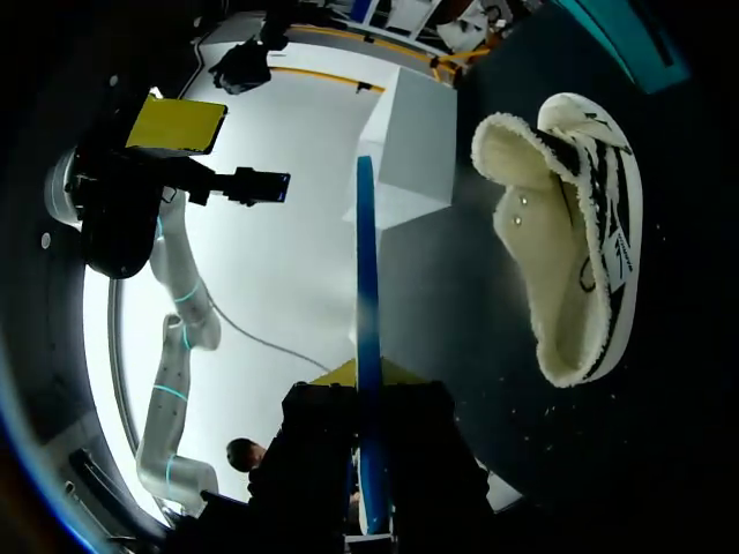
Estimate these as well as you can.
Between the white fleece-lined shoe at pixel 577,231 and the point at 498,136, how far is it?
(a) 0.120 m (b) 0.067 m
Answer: a
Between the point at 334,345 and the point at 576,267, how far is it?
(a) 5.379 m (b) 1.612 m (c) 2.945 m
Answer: b
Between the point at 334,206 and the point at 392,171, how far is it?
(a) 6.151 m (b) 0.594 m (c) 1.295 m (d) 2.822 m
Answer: c
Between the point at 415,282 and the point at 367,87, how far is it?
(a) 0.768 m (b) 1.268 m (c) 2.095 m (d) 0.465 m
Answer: b
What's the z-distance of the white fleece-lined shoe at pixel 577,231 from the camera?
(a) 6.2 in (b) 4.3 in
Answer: a
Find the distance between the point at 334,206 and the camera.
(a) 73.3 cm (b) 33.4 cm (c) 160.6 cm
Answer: c
